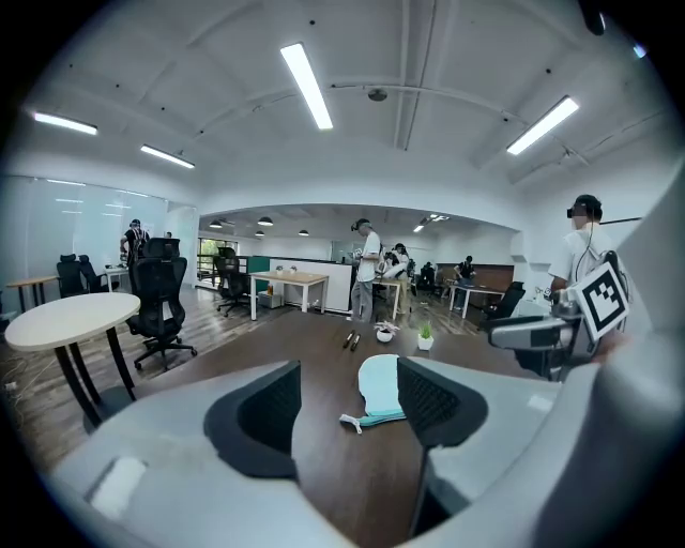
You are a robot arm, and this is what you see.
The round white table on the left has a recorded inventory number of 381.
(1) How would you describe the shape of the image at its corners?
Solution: The corners are darkened to black by the circular edge of a wide-angle lens view.
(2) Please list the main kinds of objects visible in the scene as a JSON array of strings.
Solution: ["gripper", "table", "office chair", "light blue fabric item", "potted plant", "person", "ceiling light", "black-and-white marker"]
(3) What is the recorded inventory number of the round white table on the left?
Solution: The recorded inventory number of the round white table is 381.
(4) How much distance separates the camera from the pouch near [380, 386]? (Unit: metres) Digits only.
Solution: 0.35
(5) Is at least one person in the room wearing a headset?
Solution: Yes, at least one is.
